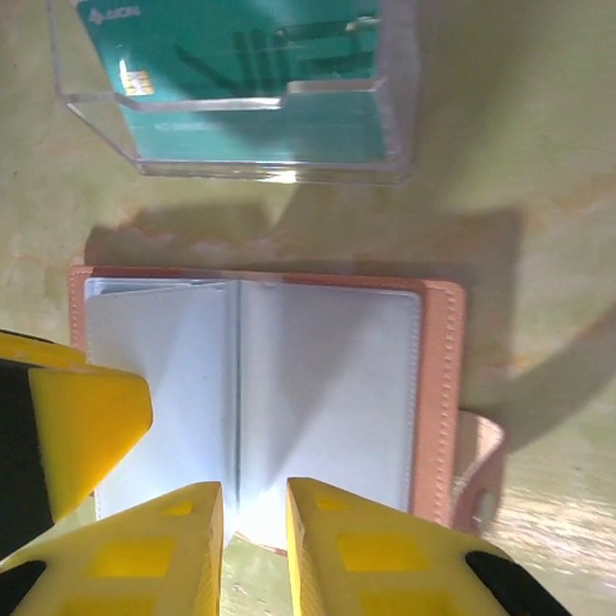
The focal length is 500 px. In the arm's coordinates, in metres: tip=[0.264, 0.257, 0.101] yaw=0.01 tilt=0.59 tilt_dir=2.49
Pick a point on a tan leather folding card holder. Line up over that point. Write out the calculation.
Tan leather folding card holder: pixel (440, 385)
Spot straight below the gripper: (369, 397)
Error right in the image: about 0.022 m
Error up in the image: about 0.005 m
Image right, in the arm's axes = (cos(yaw), sin(yaw)) = (cos(0.01), sin(0.01)) = (1.000, 0.010)
Image up, in the arm's axes = (-sin(yaw), cos(yaw)) = (-0.010, 1.000)
Move = error right * image right + error up * image up = 0.022 * (1.000, 0.010) + 0.005 * (-0.010, 1.000) = (0.022, 0.005) m
Target = tip + move = (0.264, 0.257) + (0.022, 0.005) = (0.286, 0.262) m
Distance to move = sqrt(0.022^2 + 0.005^2) = 0.023 m
Lined up before the move (within 0.02 m)? 0.023 >= 0.02, so no
